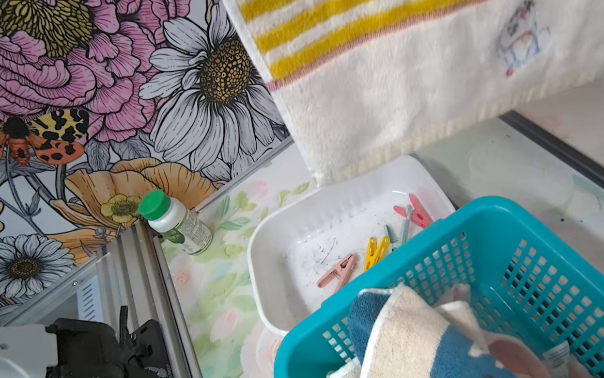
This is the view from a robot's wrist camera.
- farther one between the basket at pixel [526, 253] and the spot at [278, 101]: the basket at pixel [526, 253]
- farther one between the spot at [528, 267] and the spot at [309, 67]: the spot at [528, 267]
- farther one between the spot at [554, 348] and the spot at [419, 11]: the spot at [554, 348]
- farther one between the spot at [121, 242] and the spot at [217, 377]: the spot at [121, 242]
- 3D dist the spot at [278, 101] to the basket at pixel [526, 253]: 24.6 centimeters
